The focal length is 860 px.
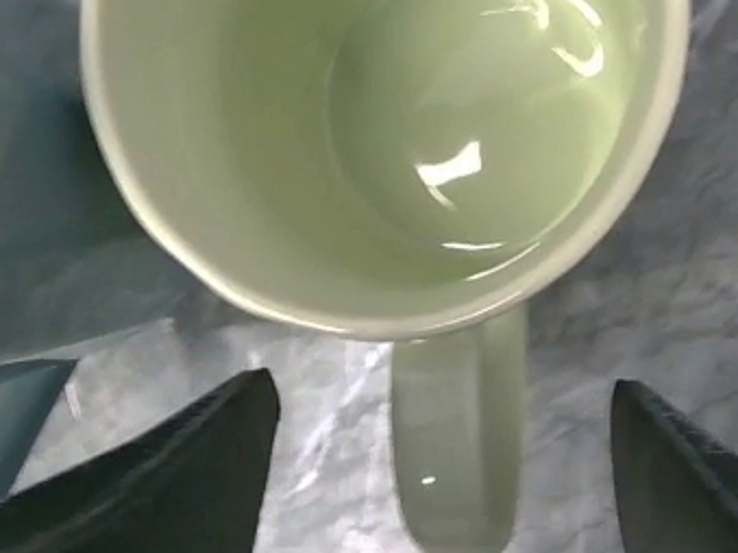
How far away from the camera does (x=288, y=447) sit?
0.220m

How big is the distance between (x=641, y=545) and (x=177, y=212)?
0.084 m

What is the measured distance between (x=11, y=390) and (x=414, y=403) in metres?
0.101

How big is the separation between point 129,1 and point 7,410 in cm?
9.7

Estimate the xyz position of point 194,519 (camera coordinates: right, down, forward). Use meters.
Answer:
(-0.022, 0.031, 0.113)

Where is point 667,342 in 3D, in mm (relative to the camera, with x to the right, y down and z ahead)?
(69, 15, 192)

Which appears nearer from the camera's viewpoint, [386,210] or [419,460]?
[419,460]

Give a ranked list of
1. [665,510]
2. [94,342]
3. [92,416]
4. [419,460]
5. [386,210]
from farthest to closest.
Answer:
[92,416] > [386,210] > [94,342] > [419,460] > [665,510]

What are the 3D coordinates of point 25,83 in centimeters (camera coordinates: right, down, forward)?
(-4.9, -2.8, 12.9)

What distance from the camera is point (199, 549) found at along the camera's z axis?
0.114 meters

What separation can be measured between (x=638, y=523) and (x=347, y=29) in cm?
12.9

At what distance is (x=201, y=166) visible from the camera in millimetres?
141

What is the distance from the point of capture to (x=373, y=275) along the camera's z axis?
0.145m

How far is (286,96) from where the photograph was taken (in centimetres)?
17.8

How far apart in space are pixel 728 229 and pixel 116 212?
0.424ft

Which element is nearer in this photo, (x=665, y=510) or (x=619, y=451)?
(x=665, y=510)

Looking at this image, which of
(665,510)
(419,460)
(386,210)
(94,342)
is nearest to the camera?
(665,510)

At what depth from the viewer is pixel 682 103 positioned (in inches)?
7.42

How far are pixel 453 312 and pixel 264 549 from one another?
5.10 inches

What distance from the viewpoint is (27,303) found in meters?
0.137

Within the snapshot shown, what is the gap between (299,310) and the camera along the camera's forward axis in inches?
4.87

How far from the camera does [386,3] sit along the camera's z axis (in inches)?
8.12

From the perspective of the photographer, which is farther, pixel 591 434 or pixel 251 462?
pixel 591 434
